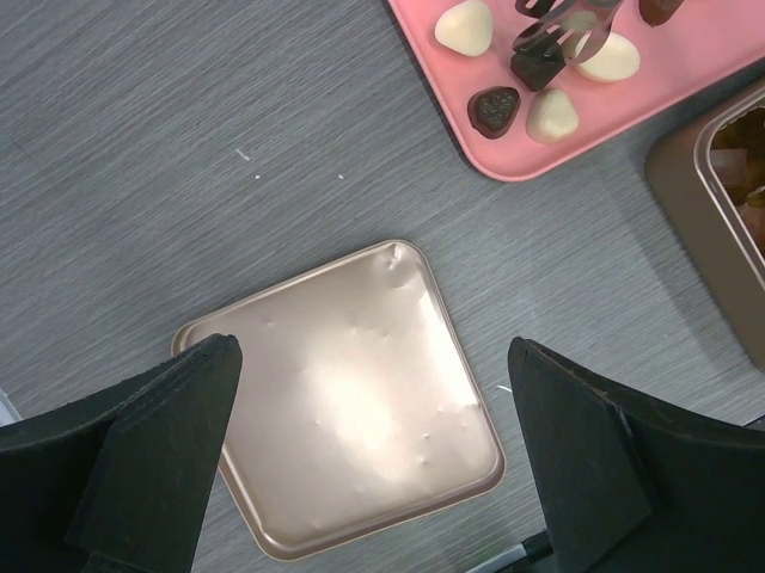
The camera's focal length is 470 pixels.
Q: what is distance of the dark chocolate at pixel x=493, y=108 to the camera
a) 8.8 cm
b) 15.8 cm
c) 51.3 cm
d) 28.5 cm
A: d) 28.5 cm
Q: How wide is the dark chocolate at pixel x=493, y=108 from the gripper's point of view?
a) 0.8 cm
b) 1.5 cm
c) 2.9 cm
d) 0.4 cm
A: c) 2.9 cm
